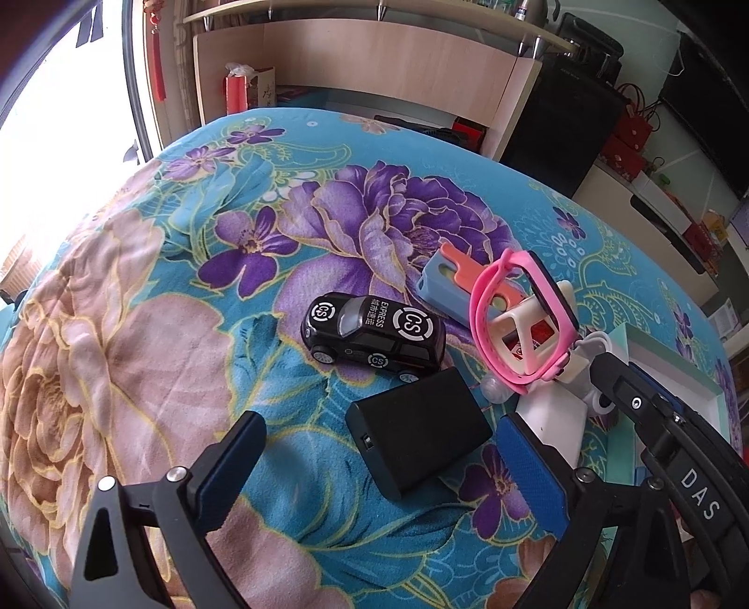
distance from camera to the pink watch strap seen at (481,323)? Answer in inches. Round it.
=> Depth: 5 inches.
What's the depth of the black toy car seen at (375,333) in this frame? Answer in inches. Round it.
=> 5 inches from the camera.
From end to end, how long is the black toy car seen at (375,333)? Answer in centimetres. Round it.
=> Best guess, 7 centimetres.
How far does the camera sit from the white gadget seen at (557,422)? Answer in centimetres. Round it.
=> It's 12 centimetres away.
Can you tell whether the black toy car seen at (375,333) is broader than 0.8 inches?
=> yep
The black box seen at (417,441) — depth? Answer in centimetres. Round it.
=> It's 10 centimetres away.
